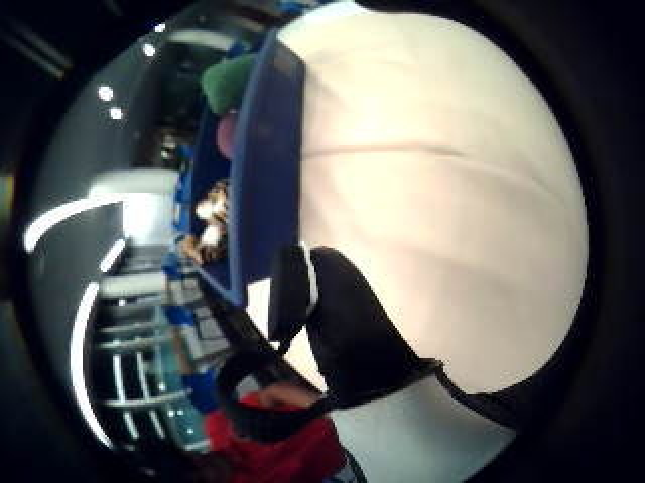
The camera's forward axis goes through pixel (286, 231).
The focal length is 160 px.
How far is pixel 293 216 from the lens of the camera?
0.635 ft

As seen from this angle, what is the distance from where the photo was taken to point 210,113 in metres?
0.260

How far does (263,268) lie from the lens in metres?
0.163

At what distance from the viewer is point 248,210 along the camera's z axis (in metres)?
0.139

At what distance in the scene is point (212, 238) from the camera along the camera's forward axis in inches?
9.53

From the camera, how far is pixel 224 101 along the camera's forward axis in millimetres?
169

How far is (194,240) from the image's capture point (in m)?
0.264
